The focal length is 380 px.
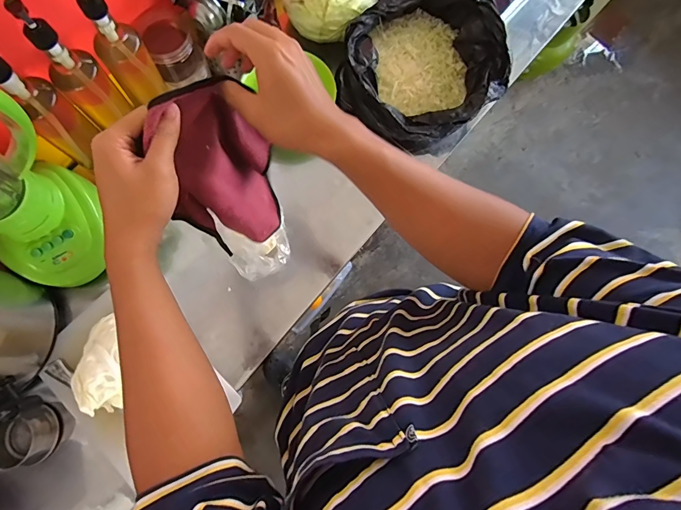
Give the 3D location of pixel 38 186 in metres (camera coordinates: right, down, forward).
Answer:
(-0.449, -0.102, 0.521)

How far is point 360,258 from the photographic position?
4.795ft

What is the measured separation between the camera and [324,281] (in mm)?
682

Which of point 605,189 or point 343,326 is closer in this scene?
point 343,326

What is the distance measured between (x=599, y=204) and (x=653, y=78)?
0.68 metres

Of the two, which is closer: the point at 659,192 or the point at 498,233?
the point at 498,233

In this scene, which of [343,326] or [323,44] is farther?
[323,44]

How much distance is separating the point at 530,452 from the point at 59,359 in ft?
2.24

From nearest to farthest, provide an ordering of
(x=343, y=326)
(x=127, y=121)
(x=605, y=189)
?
1. (x=127, y=121)
2. (x=343, y=326)
3. (x=605, y=189)

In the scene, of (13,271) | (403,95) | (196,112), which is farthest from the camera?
(403,95)

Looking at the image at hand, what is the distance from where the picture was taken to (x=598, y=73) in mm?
1681

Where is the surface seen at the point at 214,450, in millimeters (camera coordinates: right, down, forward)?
(-109, 166, 327)

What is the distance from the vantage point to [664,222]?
61.95 inches

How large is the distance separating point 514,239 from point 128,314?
35.2 cm

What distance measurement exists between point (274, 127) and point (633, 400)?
0.32 metres

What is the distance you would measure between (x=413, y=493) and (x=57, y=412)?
640mm

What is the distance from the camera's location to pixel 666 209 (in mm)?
1579

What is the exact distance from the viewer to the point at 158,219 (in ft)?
1.05

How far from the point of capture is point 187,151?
0.35 metres

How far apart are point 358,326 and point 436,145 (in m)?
0.43

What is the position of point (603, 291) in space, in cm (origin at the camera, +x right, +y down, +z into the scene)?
(19.4, 2.6, 30.5)

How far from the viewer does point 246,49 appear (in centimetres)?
32.0

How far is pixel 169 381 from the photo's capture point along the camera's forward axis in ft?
1.05
